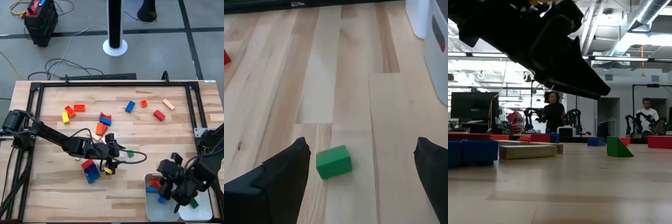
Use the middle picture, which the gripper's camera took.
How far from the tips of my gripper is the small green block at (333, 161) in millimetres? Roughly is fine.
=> 75 mm
